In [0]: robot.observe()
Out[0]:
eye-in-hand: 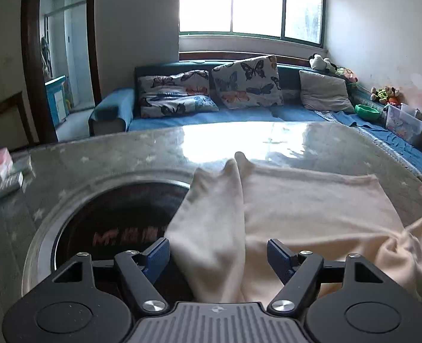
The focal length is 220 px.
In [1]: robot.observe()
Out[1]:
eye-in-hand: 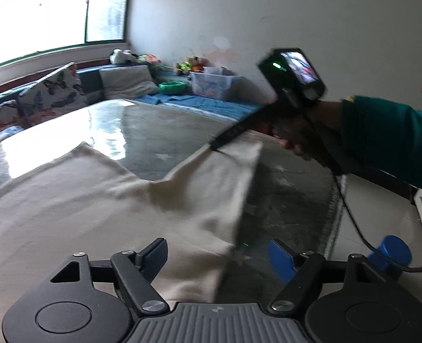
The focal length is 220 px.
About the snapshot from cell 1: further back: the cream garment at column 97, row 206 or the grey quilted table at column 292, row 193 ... the grey quilted table
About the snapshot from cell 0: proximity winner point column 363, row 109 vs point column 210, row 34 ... point column 363, row 109
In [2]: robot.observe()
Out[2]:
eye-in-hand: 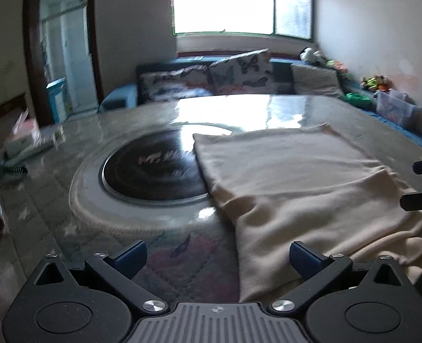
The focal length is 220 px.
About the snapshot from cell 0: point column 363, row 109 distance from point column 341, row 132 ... 1.7 metres
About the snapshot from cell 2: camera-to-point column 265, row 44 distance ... 2.6 metres
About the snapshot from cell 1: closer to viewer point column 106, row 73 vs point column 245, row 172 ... point column 245, row 172
